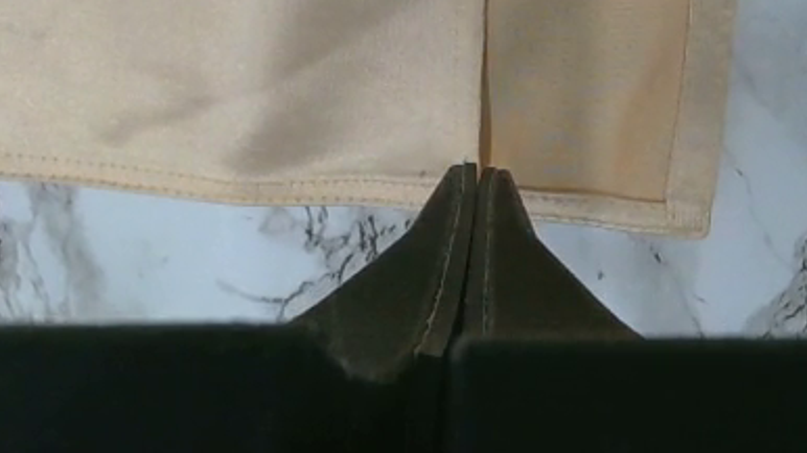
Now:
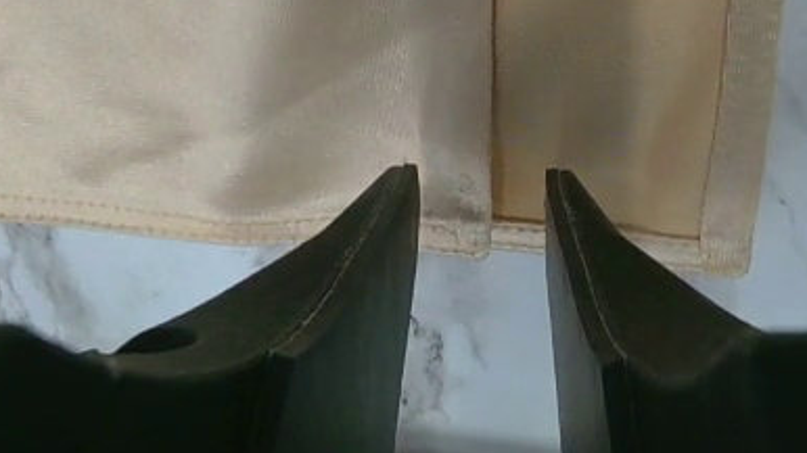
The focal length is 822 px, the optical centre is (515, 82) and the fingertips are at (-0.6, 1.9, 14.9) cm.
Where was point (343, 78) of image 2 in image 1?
[352, 45]
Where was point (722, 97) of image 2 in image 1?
[685, 69]
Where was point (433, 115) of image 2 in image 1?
[431, 82]
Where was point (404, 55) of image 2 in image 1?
[407, 24]
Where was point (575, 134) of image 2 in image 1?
[556, 102]
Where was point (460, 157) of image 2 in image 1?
[454, 123]
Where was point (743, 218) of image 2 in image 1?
[704, 182]
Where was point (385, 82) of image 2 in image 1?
[389, 49]
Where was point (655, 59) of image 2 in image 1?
[627, 35]
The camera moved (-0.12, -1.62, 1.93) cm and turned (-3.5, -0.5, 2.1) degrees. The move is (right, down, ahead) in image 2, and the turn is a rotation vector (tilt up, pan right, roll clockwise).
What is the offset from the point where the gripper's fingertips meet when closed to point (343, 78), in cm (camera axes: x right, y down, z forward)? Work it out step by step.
Same point in image 1: (352, 45)
Lens distortion: small
Without the rotation = (352, 45) rotated by (3.5, 0.5, -2.1) degrees = (357, 0)
Disparity in y = 0 − 78 = -78 px
Pixels from centre = 0 − 82 = -82 px
Depth = (focal length × move down − pixels from centre × move ahead) ÷ disparity = (822 × (-1.62) − (-82) × 1.93) ÷ (-78) = (-1331.64 − (-158.26)) ÷ (-78) = -1173.38 ÷ (-78) = 15.0 cm
Right of the camera = (x − centre x) × depth ÷ focal length = (343 − 515) × 15.0 ÷ 822 = -3.1 cm
Down from the camera = (y − centre y) × depth ÷ focal length = (78 − 82) × 15.0 ÷ 822 = -0.1 cm
Offset = (right, down, depth) − fingertips = (-3.1, -0.1, 15.0) − (-0.6, 1.9, 14.9) = (-2.5, -2.0, 0.1) cm
If I closed now, would that point be between the fingertips? no
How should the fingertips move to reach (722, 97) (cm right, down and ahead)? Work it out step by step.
Same point in image 1: (685, 69)
Lens distortion: small
Without the rotation = (685, 69) rotated by (3.5, 0.5, -2.1) degrees = (692, 12)
Disparity in y = 12 − 97 = -85 px
Pixels from centre = 12 − 82 = -70 px
Depth = (focal length × move down − pixels from centre × move ahead) ÷ disparity = (822 × (-1.62) − (-70) × 1.93) ÷ (-85) = (-1331.64 − (-135.1)) ÷ (-85) = -1196.54 ÷ (-85) = 14.1 cm
Right of the camera = (x − centre x) × depth ÷ focal length = (722 − 515) × 14.1 ÷ 822 = 3.6 cm
Down from the camera = (y − centre y) × depth ÷ focal length = (97 − 82) × 14.1 ÷ 822 = 0.3 cm
Offset = (right, down, depth) − fingertips = (3.6, 0.3, 14.1) − (-0.6, 1.9, 14.9) = (4.2, -1.6, -0.8) cm
If I closed now, would that point be between the fingertips? maybe
